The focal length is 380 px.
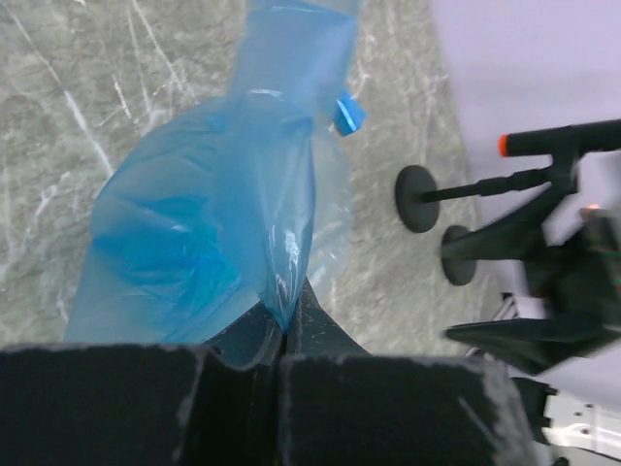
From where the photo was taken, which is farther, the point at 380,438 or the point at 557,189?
the point at 557,189

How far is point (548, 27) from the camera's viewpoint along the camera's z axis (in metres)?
0.61

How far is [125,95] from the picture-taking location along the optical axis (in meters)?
0.34

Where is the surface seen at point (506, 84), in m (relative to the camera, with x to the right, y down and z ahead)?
(0.359, -0.274, 0.686)

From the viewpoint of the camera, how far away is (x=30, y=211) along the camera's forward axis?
286 millimetres

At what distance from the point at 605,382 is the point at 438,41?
0.76 metres

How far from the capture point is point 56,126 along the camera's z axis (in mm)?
300

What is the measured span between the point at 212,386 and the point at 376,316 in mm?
518

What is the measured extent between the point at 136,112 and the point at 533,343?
379 mm

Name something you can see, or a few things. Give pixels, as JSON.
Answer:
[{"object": "film", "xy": [213, 223]}]

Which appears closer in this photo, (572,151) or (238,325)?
(238,325)

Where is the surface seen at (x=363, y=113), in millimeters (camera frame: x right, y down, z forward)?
(72, -162, 502)

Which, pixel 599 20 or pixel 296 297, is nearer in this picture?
pixel 296 297

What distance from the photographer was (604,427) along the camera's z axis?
0.49 metres

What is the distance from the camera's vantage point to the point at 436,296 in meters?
0.64

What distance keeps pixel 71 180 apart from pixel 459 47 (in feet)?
2.31

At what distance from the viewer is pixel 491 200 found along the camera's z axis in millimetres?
762

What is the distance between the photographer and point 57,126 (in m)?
0.30
